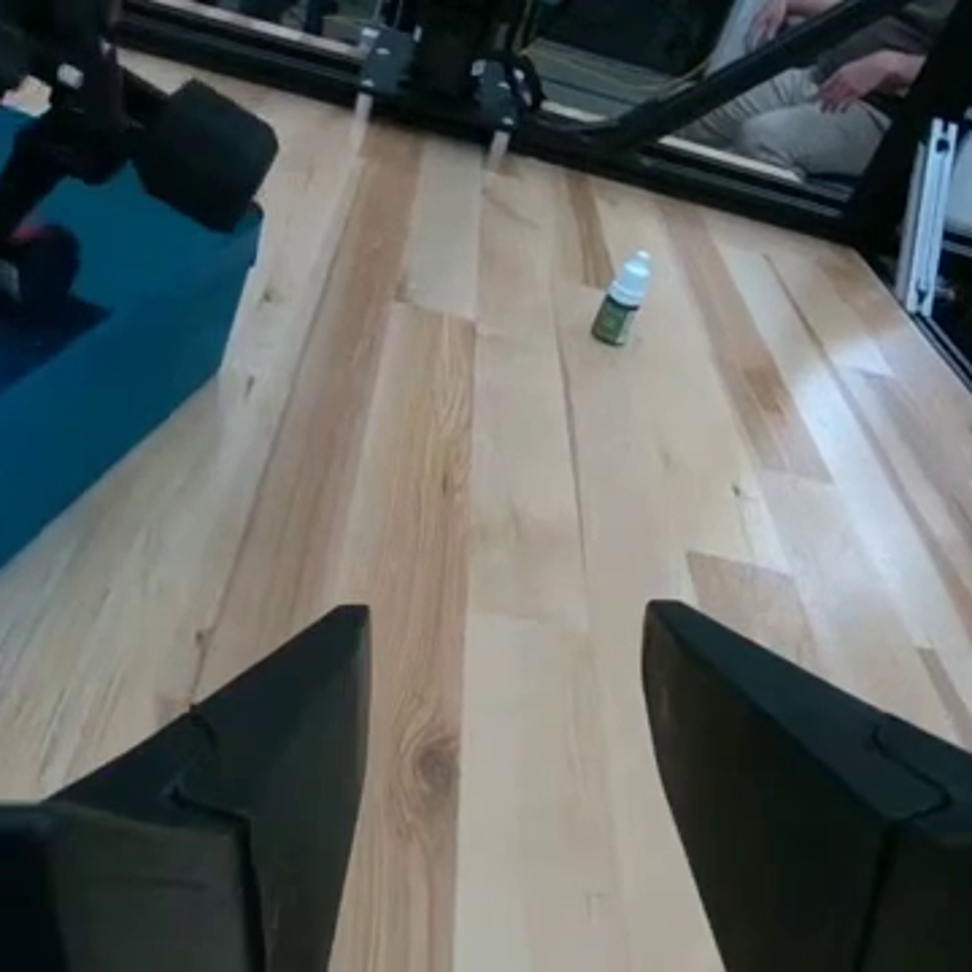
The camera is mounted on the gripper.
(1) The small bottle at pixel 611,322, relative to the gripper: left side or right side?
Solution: Should be right.
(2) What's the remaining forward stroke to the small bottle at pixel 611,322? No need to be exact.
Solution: 37 centimeters.
